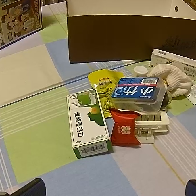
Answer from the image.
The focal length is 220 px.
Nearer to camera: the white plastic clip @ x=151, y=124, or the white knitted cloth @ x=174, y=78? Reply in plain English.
The white plastic clip is in front.
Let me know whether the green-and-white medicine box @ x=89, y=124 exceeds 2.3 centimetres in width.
Yes
